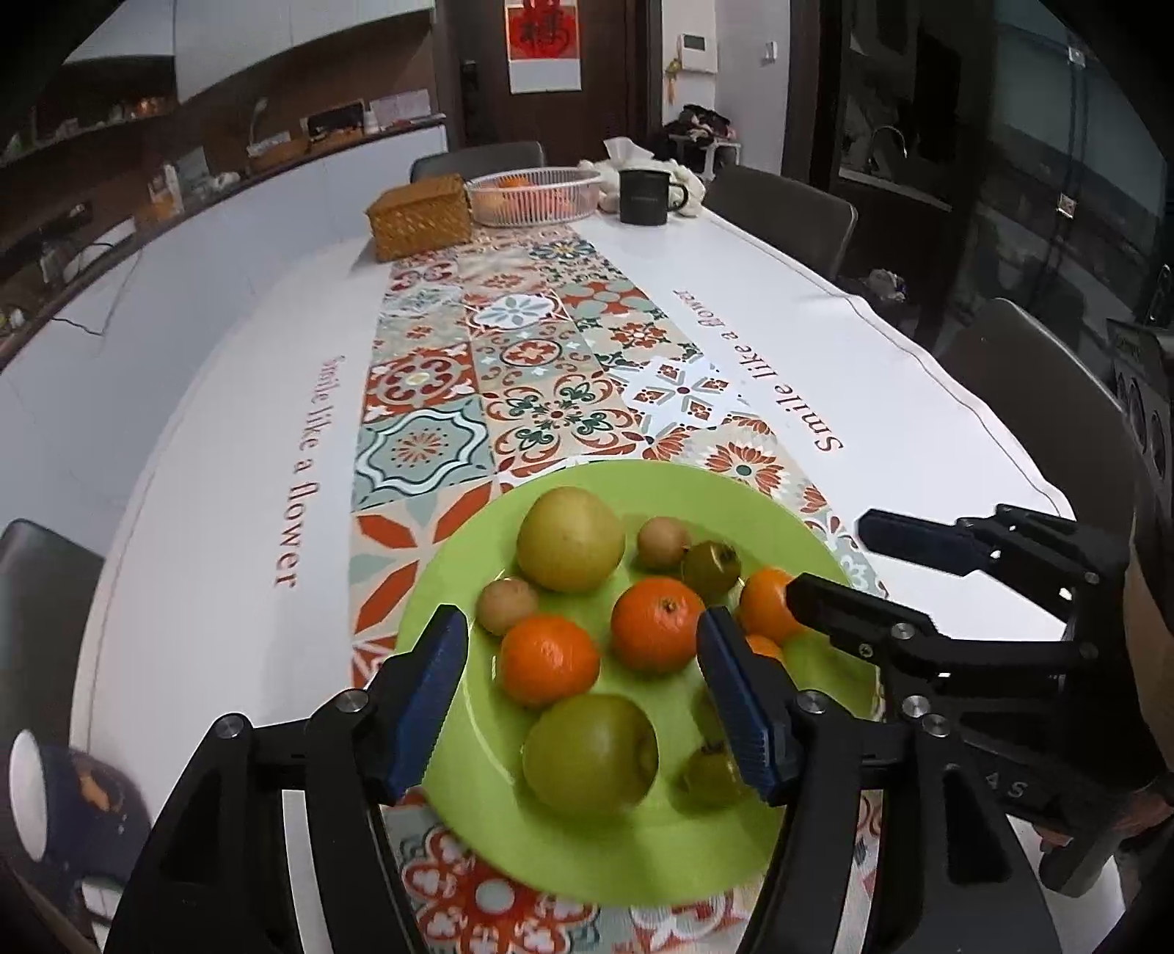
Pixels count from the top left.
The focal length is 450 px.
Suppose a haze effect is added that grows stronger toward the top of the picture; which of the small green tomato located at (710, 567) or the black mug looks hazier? the black mug
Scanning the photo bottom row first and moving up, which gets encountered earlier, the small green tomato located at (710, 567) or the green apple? the green apple
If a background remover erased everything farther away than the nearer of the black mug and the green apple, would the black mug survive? no
